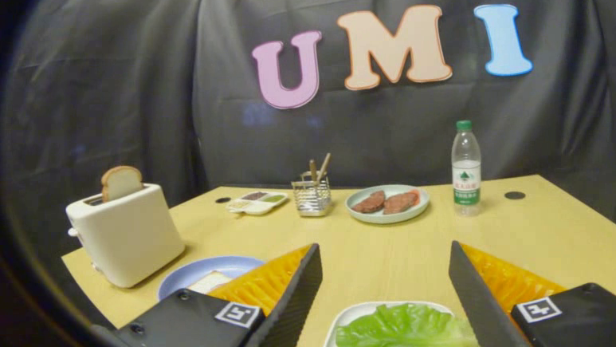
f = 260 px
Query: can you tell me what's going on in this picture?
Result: a two-fingered gripper with orange pads is over a light wooden table set with a toaster holding bread, plates of food, a wire basket and a bottle, with big letters on a dark curtain behind.
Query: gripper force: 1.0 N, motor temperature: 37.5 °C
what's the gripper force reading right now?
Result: the gripper force is reading 1.0 N.
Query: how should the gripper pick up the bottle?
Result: gently around the middle, keeping it upright
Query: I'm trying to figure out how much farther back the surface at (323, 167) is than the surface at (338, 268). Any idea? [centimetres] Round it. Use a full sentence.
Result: The depth of the surface at (323, 167) exceeds that of the surface at (338, 268) by 31 centimetres.
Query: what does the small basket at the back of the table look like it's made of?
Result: metal wire
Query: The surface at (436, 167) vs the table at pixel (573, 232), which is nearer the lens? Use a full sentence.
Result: Between the surface at (436, 167) and the table at pixel (573, 232), the lens is nearest to the table at pixel (573, 232).
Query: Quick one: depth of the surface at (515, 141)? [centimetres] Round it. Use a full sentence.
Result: The surface at (515, 141) lies at roughly 65 centimetres from the camera.
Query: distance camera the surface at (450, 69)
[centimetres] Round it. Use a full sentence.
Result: The camera sees the surface at (450, 69) at a depth of 72 centimetres.
